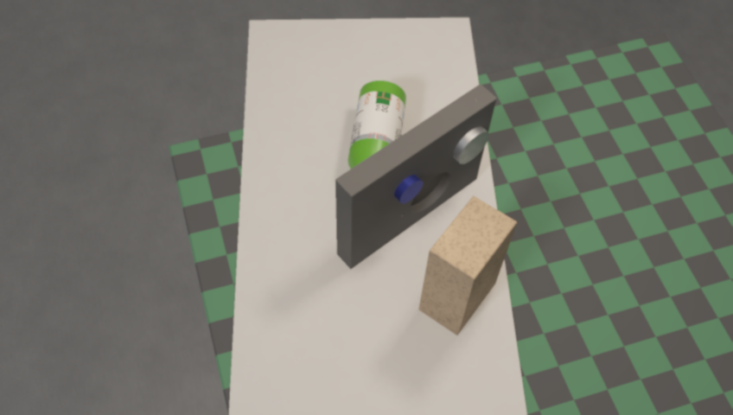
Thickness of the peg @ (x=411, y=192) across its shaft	1 inch
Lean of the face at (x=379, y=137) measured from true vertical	80°
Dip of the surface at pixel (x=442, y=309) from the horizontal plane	90°
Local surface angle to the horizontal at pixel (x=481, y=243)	0°
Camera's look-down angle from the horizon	58°
